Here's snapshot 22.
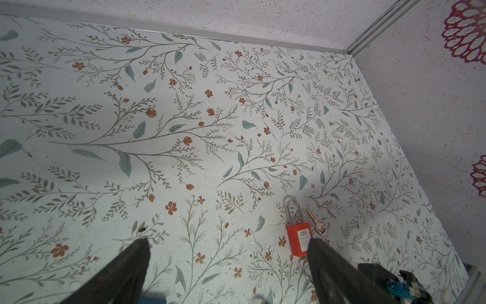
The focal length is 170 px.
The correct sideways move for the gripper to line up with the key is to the right.
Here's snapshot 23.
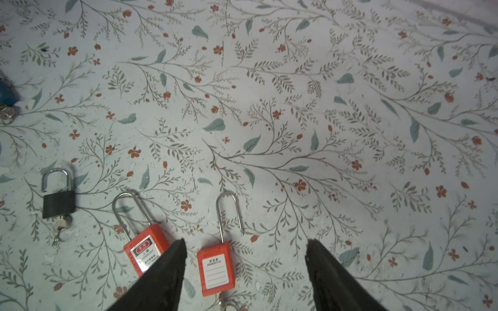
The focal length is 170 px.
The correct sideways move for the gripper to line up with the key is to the left.
